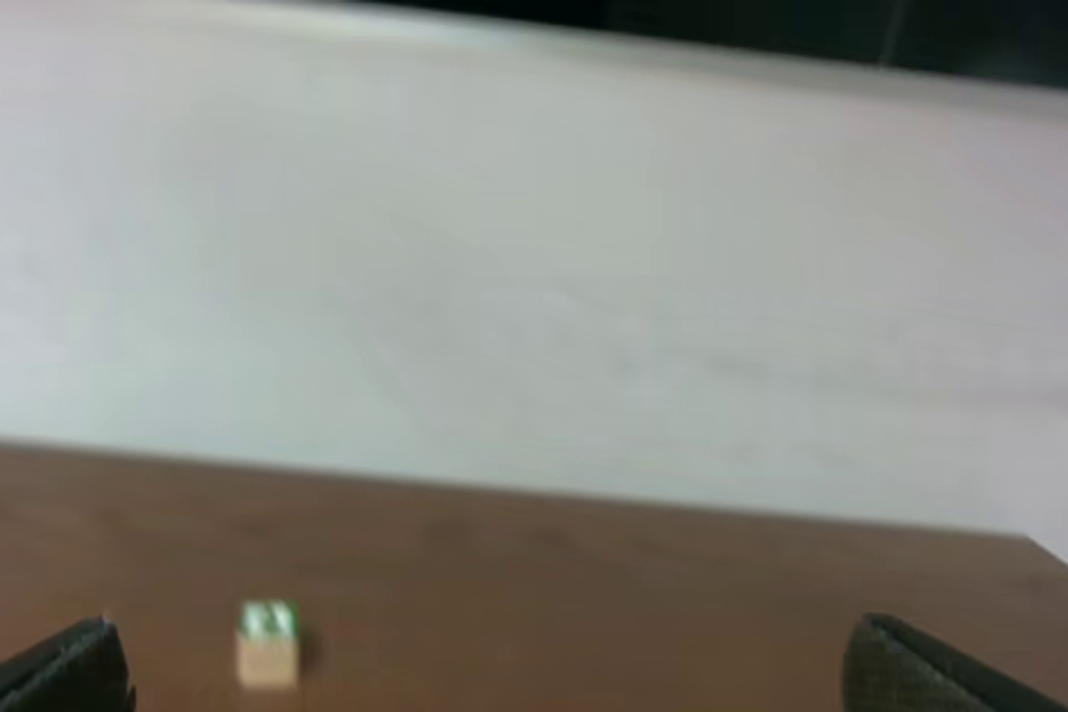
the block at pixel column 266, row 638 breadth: 3 cm
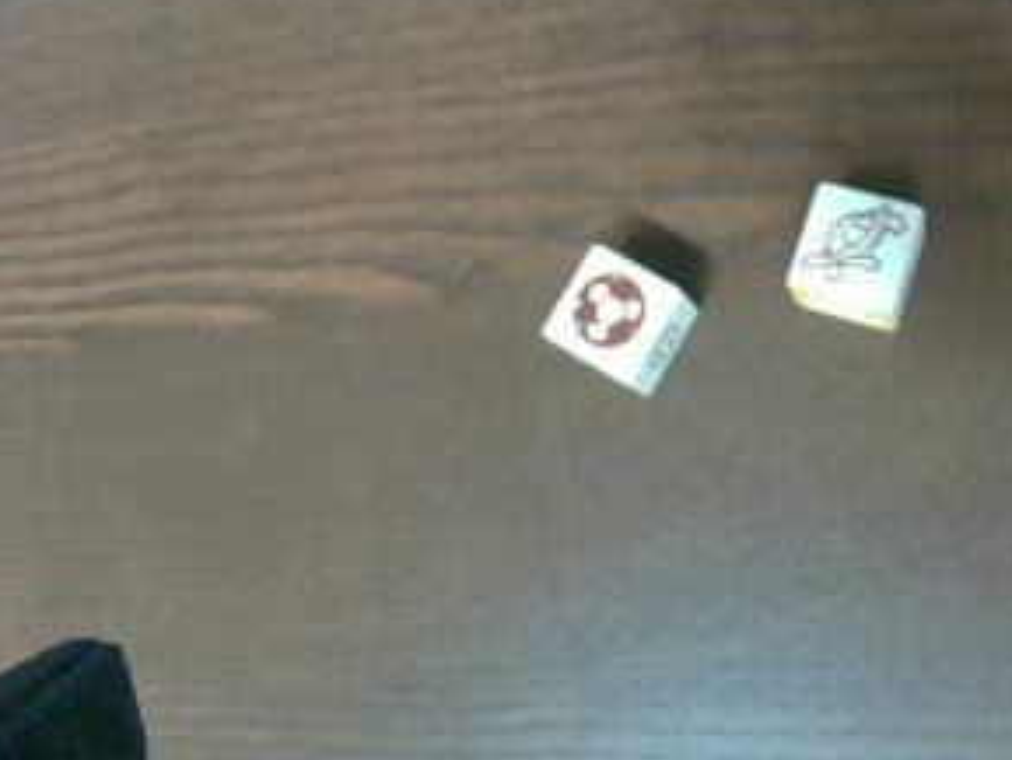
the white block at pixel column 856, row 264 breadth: 3 cm
